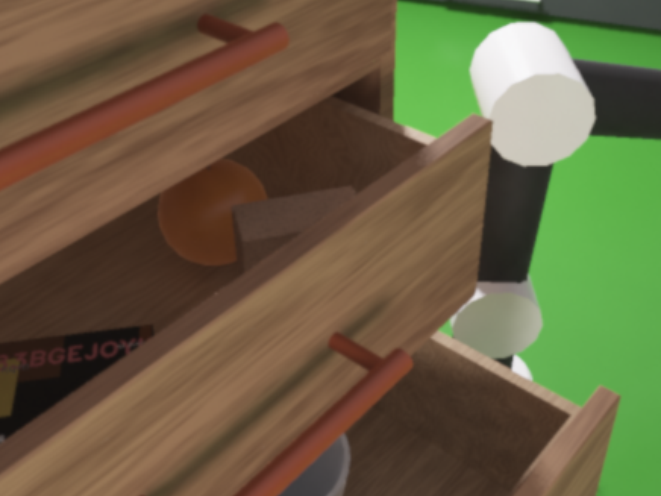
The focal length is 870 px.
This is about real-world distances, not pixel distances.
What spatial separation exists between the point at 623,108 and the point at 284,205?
0.304 metres

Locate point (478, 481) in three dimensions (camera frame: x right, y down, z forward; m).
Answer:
(0.092, 0.145, 0.548)

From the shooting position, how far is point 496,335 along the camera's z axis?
0.685 metres

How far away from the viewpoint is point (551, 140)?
0.575 metres

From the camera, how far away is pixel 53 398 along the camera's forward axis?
395mm

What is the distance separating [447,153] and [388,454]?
24.4cm

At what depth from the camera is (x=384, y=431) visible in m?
0.581

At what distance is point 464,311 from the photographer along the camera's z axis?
2.195 feet

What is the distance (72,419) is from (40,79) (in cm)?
11.1

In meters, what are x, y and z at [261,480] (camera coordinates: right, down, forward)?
(-0.025, 0.084, 0.321)

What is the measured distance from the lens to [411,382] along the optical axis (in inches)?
21.81

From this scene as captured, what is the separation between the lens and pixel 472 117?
1.382 ft

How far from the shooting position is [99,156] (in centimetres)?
32.3

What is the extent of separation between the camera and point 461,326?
0.679m

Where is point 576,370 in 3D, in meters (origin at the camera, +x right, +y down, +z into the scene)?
(0.230, 0.114, 0.818)
